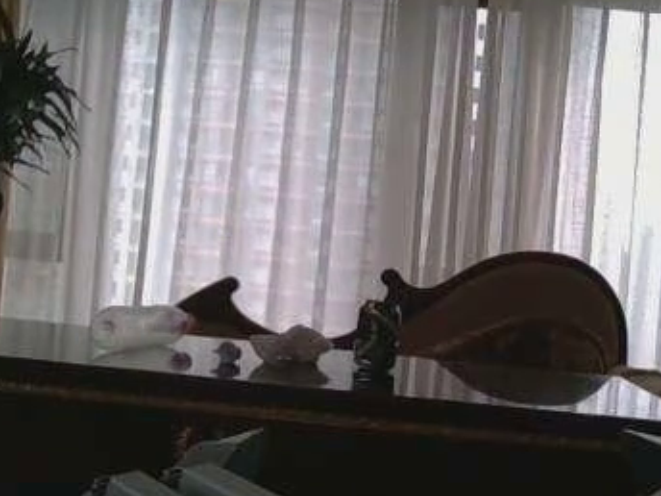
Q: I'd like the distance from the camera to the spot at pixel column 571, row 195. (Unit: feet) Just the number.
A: 9.8
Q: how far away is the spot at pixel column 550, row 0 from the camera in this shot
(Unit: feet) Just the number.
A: 9.9
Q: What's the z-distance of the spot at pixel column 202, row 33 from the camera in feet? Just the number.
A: 10.4
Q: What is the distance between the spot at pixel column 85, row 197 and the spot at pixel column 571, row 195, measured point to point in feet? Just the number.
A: 6.6
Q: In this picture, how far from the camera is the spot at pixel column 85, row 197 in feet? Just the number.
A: 10.6
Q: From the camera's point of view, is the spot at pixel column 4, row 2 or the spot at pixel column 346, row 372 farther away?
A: spot at pixel column 4, row 2
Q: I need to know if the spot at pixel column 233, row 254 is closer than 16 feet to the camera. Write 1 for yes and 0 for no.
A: 1
